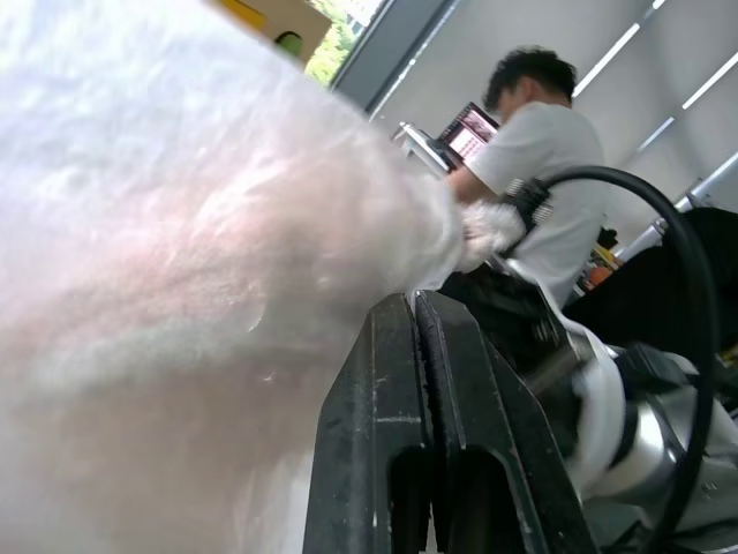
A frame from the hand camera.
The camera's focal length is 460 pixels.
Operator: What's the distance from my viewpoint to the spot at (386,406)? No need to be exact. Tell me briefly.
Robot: 6 centimetres, roughly.
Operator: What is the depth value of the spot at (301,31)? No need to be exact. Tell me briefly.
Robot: 46 centimetres, roughly.
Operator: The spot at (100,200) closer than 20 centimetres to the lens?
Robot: Yes
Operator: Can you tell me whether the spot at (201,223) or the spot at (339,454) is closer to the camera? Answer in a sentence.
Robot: The nearer one is the spot at (339,454).
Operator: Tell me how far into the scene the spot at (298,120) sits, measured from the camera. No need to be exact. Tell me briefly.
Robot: Roughly 9 centimetres from the viewpoint.
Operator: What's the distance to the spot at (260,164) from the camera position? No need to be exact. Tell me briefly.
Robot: 9 centimetres, roughly.
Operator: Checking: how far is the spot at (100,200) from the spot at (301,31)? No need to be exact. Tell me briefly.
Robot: Best guess: 44 centimetres.
